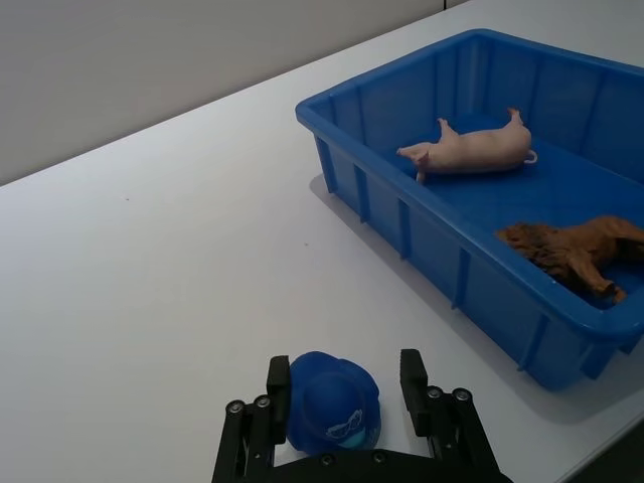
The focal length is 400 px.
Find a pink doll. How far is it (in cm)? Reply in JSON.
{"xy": [472, 151], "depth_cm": 27.9}
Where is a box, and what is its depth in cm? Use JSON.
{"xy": [403, 236], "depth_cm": 23.3}
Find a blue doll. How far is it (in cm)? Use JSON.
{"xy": [332, 399], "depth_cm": 15.5}
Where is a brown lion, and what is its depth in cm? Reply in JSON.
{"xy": [569, 247], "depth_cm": 19.7}
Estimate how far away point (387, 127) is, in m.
0.32
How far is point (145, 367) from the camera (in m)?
0.23
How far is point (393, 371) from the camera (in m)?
0.21
